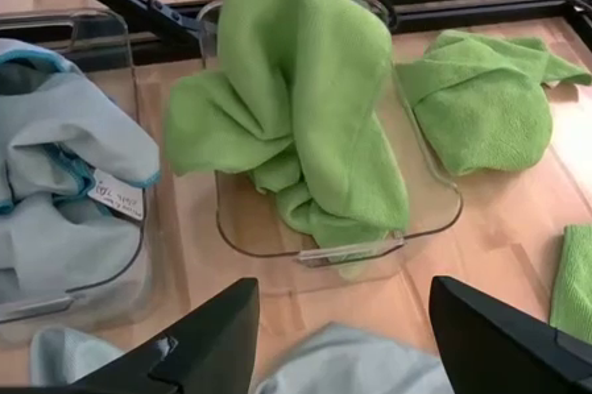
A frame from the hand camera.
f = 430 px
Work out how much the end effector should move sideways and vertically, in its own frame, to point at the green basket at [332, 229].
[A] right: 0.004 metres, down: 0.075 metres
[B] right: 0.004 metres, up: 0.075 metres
[A] right: 0.004 metres, down: 0.075 metres
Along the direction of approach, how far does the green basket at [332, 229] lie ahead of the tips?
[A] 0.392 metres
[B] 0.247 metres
[B] 0.247 metres
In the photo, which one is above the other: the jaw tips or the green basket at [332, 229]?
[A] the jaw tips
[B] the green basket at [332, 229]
[B] the green basket at [332, 229]
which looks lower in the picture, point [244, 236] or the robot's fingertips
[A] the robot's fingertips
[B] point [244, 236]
[A] the robot's fingertips
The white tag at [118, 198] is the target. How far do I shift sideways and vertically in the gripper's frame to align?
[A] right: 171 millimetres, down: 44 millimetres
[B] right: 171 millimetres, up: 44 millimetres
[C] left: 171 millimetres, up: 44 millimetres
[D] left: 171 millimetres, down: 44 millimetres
[D] left: 171 millimetres, down: 44 millimetres
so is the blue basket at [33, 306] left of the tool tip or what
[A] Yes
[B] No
[A] Yes
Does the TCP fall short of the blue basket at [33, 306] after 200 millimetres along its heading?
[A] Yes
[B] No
[B] No
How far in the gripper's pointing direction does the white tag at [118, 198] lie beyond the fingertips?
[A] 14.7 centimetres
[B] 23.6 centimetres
[B] 23.6 centimetres
